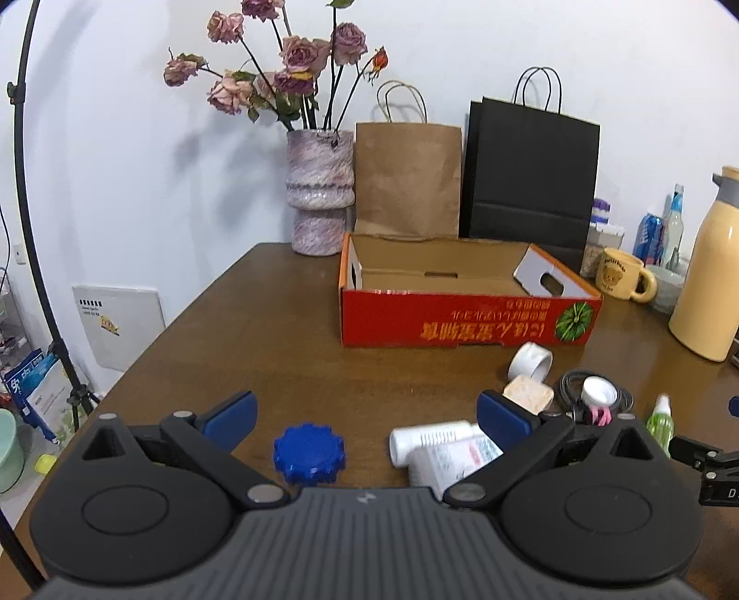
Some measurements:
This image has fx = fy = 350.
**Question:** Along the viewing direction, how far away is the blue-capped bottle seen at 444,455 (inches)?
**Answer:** Maybe 7.8 inches.

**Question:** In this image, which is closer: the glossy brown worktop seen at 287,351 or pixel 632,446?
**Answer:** The closer one is pixel 632,446.

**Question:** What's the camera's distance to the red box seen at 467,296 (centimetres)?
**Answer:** I'd estimate 34.4 centimetres.

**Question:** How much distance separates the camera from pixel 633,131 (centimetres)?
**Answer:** Looks like 54.9 centimetres.

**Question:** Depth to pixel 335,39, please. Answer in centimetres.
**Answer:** Depth: 39.4 centimetres.

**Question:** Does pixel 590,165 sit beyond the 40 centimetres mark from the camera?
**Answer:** Yes

